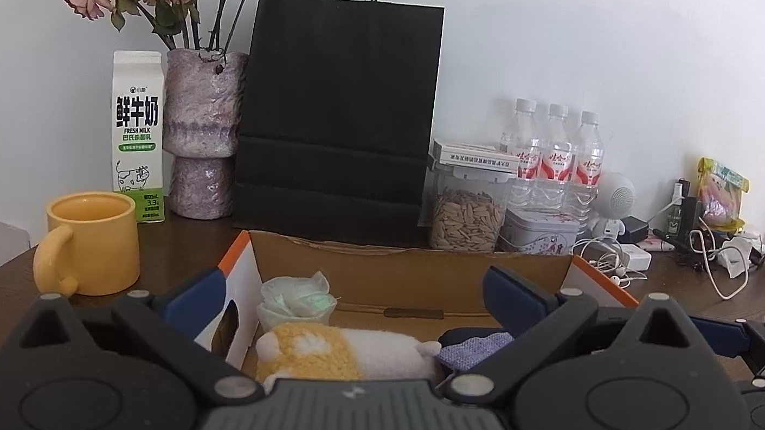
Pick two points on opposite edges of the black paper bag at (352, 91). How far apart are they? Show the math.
Real span ≈ 24.9 cm
Endpoints: (246, 80), (434, 100)
Span in the image = √((434 − 246)² + (100 − 80)²) = 189 px
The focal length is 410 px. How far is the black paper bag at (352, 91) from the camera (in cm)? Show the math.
Depth = focal length × real span ÷ span in the image = 410 × 24.9 ÷ 189 = 54.0 cm
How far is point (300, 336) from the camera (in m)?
0.224
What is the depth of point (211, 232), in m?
0.519
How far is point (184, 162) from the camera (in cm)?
54.4
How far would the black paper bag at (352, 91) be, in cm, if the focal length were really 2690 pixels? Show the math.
Depth = focal length × real span ÷ span in the image = 2690 × 24.9 ÷ 189 = 354.4 cm
